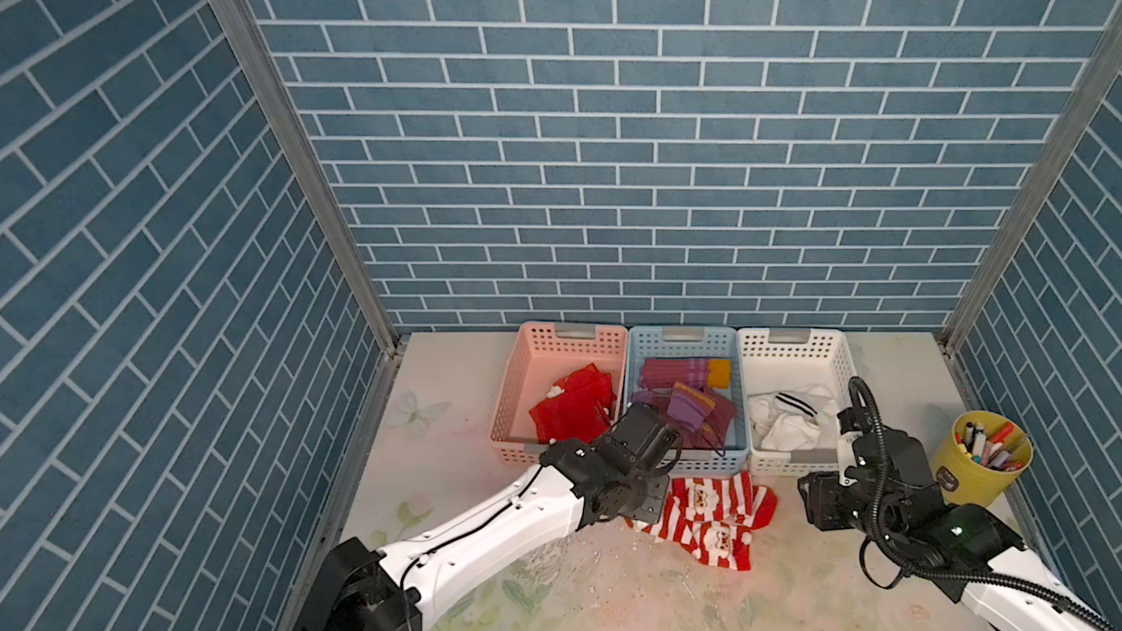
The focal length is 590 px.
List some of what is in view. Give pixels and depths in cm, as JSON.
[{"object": "white sock black stripes", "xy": [795, 424], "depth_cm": 100.5}, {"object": "yellow pen cup", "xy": [988, 451], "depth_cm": 92.4}]
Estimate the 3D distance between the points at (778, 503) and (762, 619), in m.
0.19
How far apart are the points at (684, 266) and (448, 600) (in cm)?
81.1
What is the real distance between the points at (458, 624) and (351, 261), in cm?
67.7
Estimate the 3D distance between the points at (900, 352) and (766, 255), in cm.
37.4
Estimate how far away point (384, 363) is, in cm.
125.9
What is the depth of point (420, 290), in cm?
117.8
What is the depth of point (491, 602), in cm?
88.3
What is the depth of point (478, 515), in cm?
51.0
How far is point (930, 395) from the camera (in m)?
1.14
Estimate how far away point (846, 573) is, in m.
0.92
